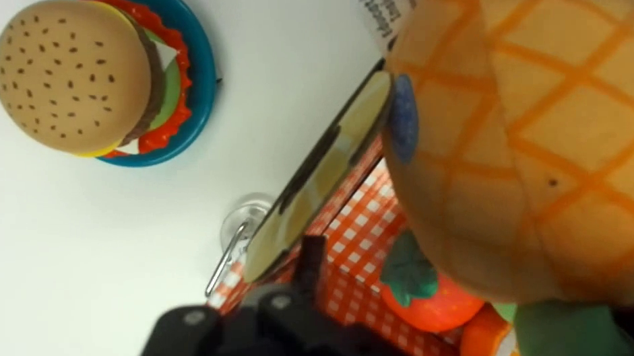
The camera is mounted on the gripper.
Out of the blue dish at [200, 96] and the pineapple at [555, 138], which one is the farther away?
the blue dish
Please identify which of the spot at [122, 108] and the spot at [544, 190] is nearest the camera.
the spot at [544, 190]
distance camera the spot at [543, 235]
9.9 cm
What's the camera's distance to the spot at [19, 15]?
22.1 cm
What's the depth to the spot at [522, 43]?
10.0 cm
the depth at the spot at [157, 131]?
25.9 cm
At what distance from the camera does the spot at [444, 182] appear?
10.9 cm
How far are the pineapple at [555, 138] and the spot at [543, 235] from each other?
2.0 cm
